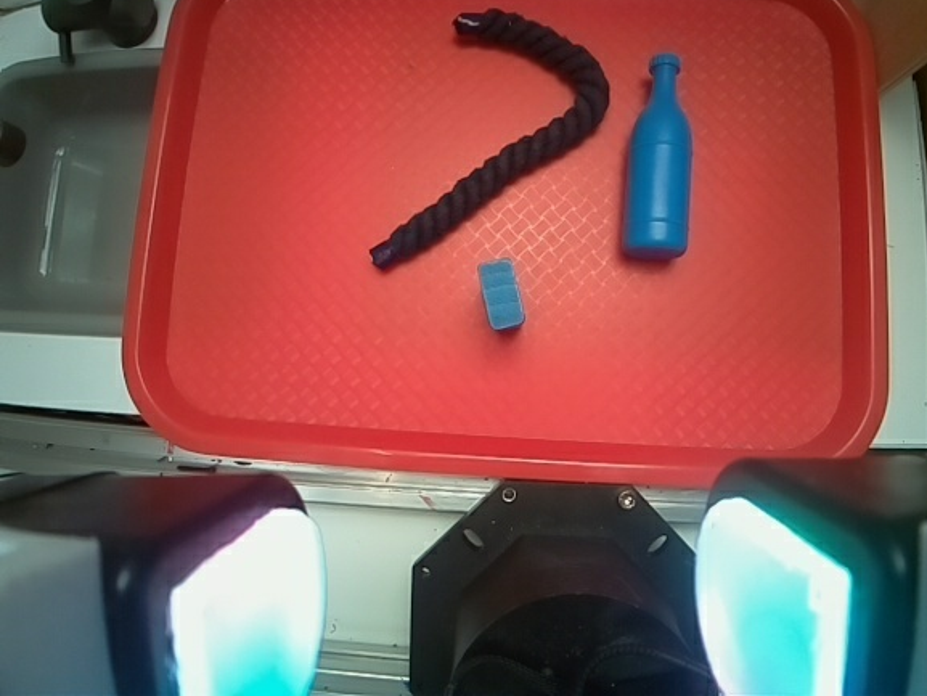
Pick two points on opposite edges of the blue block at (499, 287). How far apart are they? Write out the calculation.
True span ≈ 3.1 cm
Opposite edges: (494, 262), (509, 328)
Span in pixels = √((509 - 494)² + (328 - 262)²) = 68 px
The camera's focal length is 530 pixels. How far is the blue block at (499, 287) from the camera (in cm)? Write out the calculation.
Distance = focal length · true span / span in pixels = 530 · 3.1 / 68 = 24.2 cm
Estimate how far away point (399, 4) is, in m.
0.311
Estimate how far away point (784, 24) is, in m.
0.303
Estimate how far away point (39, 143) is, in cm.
31.5
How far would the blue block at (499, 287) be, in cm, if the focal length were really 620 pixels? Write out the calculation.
Distance = focal length · true span / span in pixels = 620 · 3.1 / 68 = 28.3 cm
